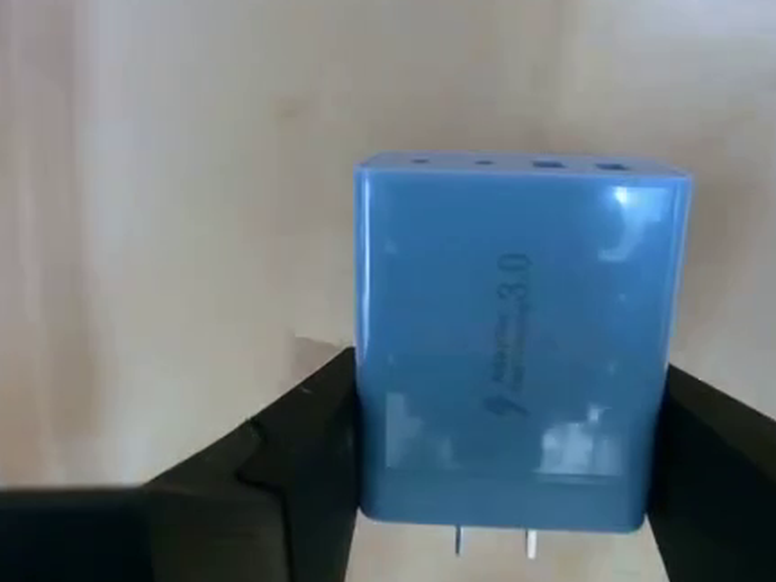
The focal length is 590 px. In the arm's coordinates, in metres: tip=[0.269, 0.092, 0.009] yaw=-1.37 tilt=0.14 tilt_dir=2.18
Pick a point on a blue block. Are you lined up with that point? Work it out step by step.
Blue block: pixel (515, 345)
Spot straight below the gripper: (496, 372)
Error right in the picture ≈ 0.003 m
Error up in the picture ≈ 0.019 m
Picture right, in the arm's axes = (cos(yaw), sin(yaw)) = (cos(-1.37), sin(-1.37)) = (0.199, -0.980)
Picture up, in the arm's axes = (-sin(yaw), cos(yaw)) = (0.980, 0.199)
Move = error right × picture right + error up × picture up = 0.003 × (0.199, -0.980) + 0.019 × (0.980, 0.199) = (0.019, 0.001) m
New position = tip + move = (0.269, 0.092) + (0.019, 0.001) = (0.288, 0.093) m
Distance to move = √(0.019² + 0.001²) = 0.019 m
Lined up (within 0.02 m)? 0.019 < 0.02, so yes
